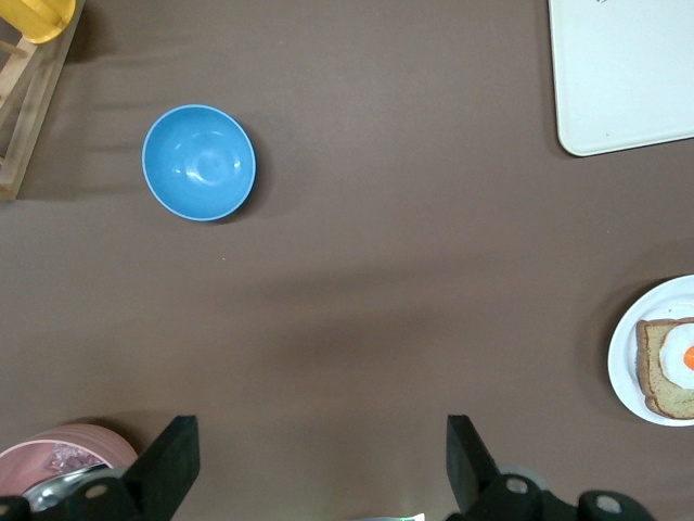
The pink cup is the target. Which way does the slice have to move in the image to reach it, right or left?
left

From the viewpoint of the camera, is the pink cup to the right or left of the cutting board located at (622, 53)?
left

Against the blue bowl located at (198, 157), is the pink cup positioned right or left in this shot?
left

Which way does the cutting board located at (622, 53) have to go in the picture to reach the slice? Up or down?
down

Toward which side of the frame must the plate located at (670, 299) be moved to get to the blue bowl located at (198, 157)? Say left or right.
left

For reaching the cutting board located at (622, 53), does the pink cup go up or down in the picture?
up

